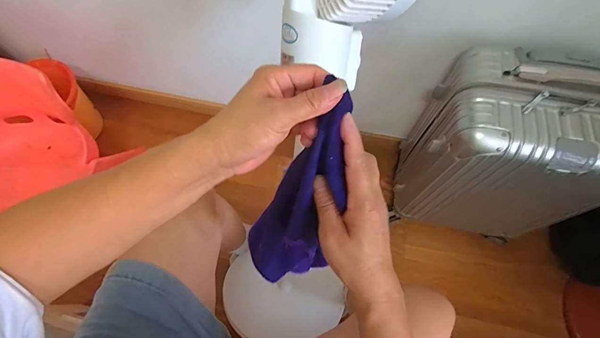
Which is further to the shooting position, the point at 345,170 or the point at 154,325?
the point at 154,325

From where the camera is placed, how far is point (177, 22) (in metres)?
1.003

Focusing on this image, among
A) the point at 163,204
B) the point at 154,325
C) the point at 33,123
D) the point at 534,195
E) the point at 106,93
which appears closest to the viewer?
the point at 163,204

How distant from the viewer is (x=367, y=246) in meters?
0.287

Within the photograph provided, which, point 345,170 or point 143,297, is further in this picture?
point 143,297

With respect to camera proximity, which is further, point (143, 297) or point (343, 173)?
point (143, 297)

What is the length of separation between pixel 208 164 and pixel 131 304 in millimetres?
310

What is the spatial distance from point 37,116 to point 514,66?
1146 millimetres

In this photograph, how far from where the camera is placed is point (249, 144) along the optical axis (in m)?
0.262

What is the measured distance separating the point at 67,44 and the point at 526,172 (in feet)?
4.013

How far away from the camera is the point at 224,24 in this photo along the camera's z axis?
3.416ft

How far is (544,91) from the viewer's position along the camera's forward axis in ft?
1.912

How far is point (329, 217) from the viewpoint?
29.5 cm

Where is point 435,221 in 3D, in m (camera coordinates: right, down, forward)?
(0.389, 0.150, 0.980)

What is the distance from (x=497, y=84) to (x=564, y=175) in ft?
0.653

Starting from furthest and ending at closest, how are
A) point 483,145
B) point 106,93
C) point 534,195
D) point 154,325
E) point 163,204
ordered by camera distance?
point 106,93 > point 534,195 > point 483,145 > point 154,325 > point 163,204

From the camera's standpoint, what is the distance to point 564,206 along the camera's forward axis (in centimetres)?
69.3

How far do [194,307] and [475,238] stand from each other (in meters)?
0.860

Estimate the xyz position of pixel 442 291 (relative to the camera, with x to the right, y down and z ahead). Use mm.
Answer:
(423, 364, 1012)

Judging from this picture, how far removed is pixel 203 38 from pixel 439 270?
39.94 inches

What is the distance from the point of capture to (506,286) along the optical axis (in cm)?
99.3

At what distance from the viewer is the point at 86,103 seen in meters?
1.116

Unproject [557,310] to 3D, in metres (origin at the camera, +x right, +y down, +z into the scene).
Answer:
(0.714, 0.391, 0.942)
